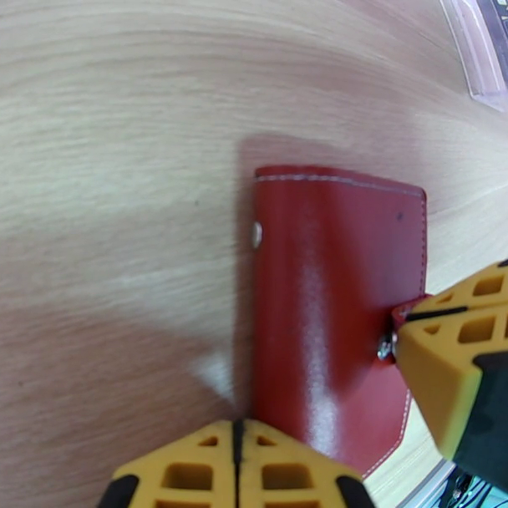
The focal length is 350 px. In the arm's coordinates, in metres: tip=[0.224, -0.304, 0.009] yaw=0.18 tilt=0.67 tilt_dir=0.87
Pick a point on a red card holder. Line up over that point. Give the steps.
Red card holder: at (340, 235)
Going straight down, the gripper lands at: (232, 428)
Error right in the picture: about 0.021 m
Error up in the picture: about 0.055 m
Picture right, in the arm's axes = (cos(yaw), sin(yaw)) = (cos(0.18), sin(0.18)) = (0.984, 0.179)
Picture up, in the arm's axes = (-sin(yaw), cos(yaw)) = (-0.179, 0.984)
Move = error right * picture right + error up * picture up = 0.021 * (0.984, 0.179) + 0.055 * (-0.179, 0.984) = (0.011, 0.058) m
New position = tip + move = (0.224, -0.304) + (0.011, 0.058) = (0.235, -0.246) m
Length of the move = sqrt(0.011^2 + 0.058^2) = 0.059 m
Lined up before moving (within 0.02 m)? 0.059 >= 0.02, so no
